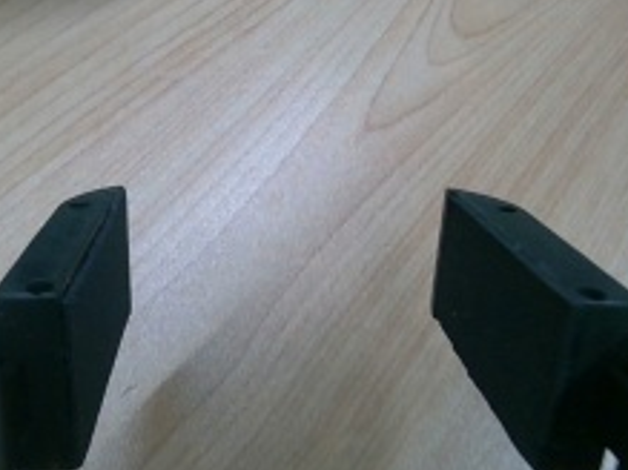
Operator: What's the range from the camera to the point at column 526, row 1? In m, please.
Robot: Approximately 0.188 m.
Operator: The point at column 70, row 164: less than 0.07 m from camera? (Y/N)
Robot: N.
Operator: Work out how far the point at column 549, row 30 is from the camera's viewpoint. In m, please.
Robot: Approximately 0.182 m.
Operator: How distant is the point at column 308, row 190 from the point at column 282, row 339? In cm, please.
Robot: Approximately 3.7 cm.
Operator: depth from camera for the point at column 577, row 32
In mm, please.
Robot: Approximately 182 mm.
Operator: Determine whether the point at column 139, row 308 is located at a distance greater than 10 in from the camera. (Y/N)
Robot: N.
